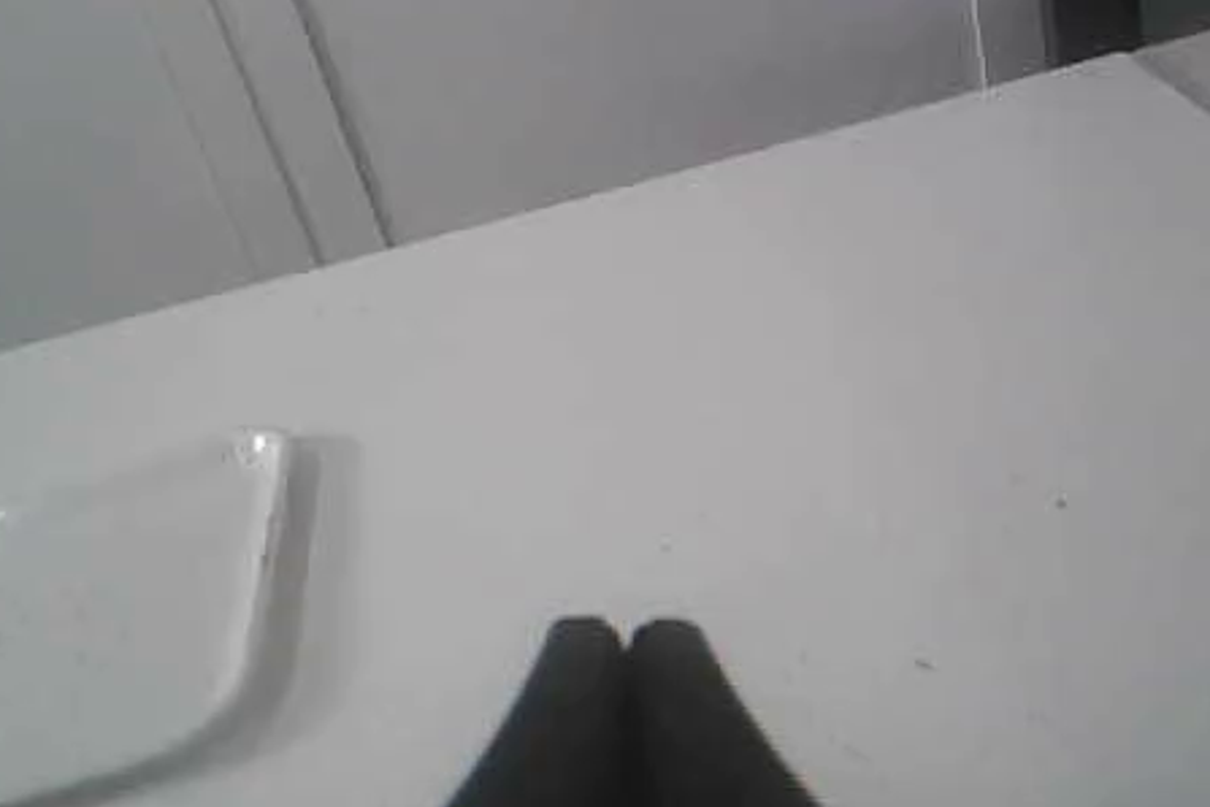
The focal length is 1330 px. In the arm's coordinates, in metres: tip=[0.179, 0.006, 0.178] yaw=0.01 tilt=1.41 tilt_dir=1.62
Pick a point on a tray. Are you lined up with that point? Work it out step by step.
Tray: pixel (20, 643)
Spot straight below the gripper: below the picture
Gap right in the picture ≈ -0.256 m
Gap up in the picture ≈ 0.279 m
Picture right, in the arm's axes = (cos(yaw), sin(yaw)) = (cos(0.01), sin(0.01)) = (1.000, 0.010)
Picture up, in the arm's axes = (-sin(yaw), cos(yaw)) = (-0.010, 1.000)
Move = gap right * picture right + gap up * picture up = -0.256 * (1.000, 0.010) + 0.279 * (-0.010, 1.000) = (-0.259, 0.276) m
Target = tip + move = (0.179, 0.006) + (-0.259, 0.276) = (-0.080, 0.282) m
Length of the move = sqrt((-0.259)^2 + 0.276^2) = 0.378 m
Lined up (within 0.02 m)? 0.378 >= 0.02, so no
